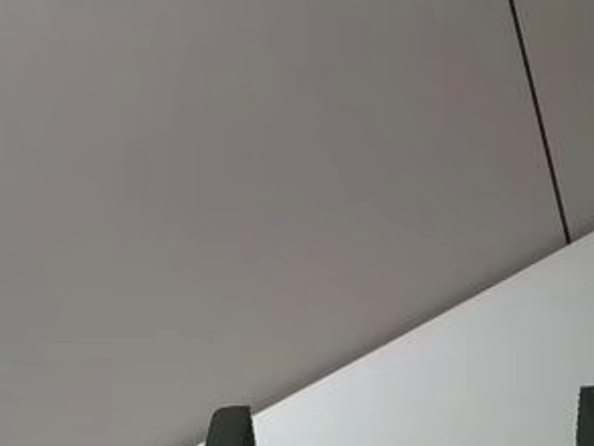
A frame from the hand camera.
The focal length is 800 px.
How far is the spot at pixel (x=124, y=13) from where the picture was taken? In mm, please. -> Roughly 473 mm.
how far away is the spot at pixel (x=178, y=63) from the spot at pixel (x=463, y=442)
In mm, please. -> They're about 285 mm apart.
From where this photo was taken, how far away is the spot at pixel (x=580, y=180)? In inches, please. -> About 24.9 in.
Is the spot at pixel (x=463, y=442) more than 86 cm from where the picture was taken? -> No.
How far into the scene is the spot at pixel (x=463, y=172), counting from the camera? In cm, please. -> It's 58.8 cm away.
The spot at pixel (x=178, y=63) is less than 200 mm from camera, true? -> No.
